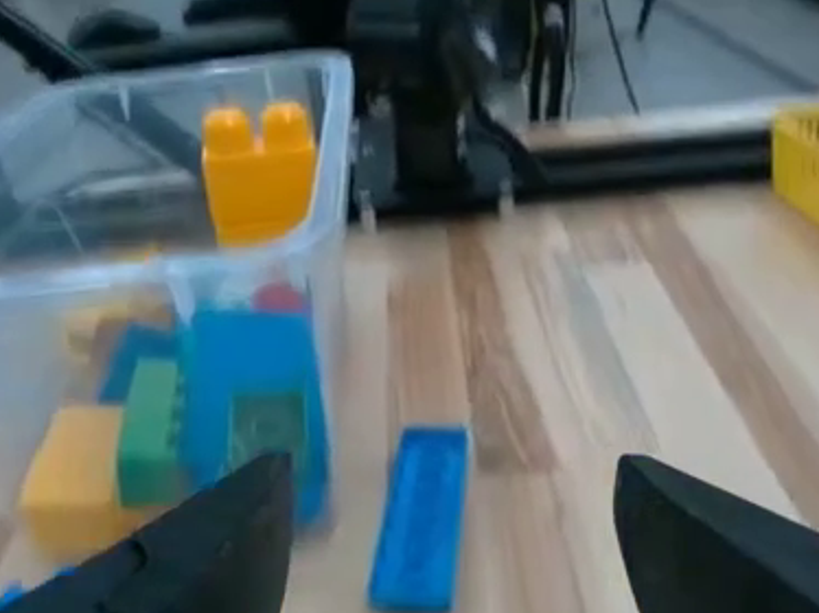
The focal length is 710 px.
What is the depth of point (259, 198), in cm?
40.5
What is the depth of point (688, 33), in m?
4.12
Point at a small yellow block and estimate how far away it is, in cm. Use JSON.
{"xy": [75, 519], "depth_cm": 30.6}
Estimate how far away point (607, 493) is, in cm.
31.9
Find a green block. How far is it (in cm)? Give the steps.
Position in the image: (154, 484)
Edge pixels: (121, 434), (178, 431)
Apparent size = sqrt((178 - 121)**2 + (434 - 431)**2) = 57 px
Actual size ~ 2.3 cm
Depth = focal length * actual size / apparent size = 710 * 2.3 / 57 = 28.6 cm
